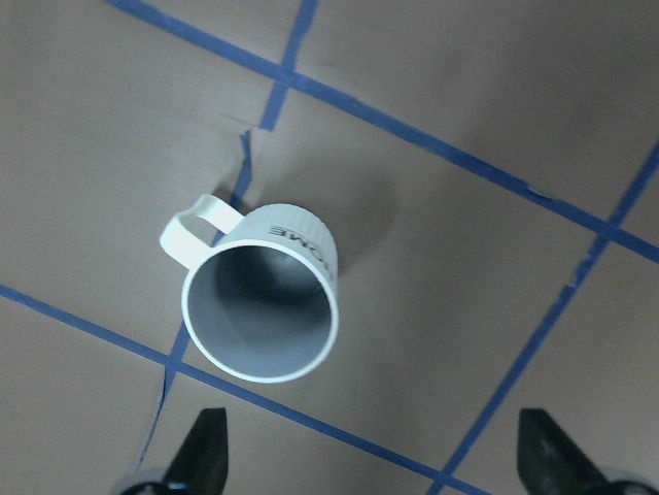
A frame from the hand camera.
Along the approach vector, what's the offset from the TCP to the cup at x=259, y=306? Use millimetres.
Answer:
around 179 millimetres
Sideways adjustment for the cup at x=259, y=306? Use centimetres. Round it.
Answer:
left by 7 centimetres
